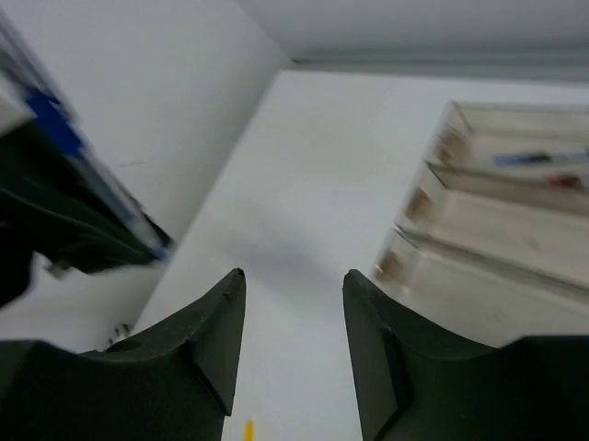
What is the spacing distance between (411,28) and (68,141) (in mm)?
571

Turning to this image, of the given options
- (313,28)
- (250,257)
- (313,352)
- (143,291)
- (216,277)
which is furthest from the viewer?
(143,291)

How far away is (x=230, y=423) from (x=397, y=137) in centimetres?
48.5

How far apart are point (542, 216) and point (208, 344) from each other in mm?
387

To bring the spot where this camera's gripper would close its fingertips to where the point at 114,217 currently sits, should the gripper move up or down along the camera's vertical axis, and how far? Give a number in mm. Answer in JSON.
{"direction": "up", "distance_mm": 26}

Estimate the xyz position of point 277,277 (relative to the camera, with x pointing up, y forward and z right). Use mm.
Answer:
(-83, 580, -38)

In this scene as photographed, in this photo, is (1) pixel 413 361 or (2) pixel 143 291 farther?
(2) pixel 143 291

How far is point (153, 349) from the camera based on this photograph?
7.1 cm

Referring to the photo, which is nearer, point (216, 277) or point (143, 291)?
point (216, 277)

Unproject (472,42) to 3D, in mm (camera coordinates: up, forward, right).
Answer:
(266, 521, 249)

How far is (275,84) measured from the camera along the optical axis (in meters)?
0.811

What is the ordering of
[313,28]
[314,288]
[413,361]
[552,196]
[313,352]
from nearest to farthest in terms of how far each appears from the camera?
[413,361]
[552,196]
[313,352]
[314,288]
[313,28]

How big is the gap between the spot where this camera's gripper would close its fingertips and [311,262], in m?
0.398

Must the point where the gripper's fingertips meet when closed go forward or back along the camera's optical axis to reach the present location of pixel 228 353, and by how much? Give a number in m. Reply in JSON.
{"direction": "back", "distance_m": 0.038}

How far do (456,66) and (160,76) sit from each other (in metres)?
0.584

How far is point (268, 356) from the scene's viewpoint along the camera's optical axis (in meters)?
0.531

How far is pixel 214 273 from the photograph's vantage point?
2.275 feet

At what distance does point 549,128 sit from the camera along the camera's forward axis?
391mm

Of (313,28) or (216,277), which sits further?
(313,28)

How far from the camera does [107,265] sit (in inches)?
9.55

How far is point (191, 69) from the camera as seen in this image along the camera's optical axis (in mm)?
798

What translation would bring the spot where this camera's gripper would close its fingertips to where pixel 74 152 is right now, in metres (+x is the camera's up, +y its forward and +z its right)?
(0.054, 0.009, -0.097)

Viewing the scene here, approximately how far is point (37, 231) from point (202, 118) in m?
0.668

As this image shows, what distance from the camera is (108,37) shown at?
688 millimetres

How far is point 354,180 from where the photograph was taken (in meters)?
0.549

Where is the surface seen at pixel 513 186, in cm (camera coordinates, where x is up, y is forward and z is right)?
(4.2, 38.6, 22.8)

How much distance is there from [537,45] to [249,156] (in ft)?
1.712
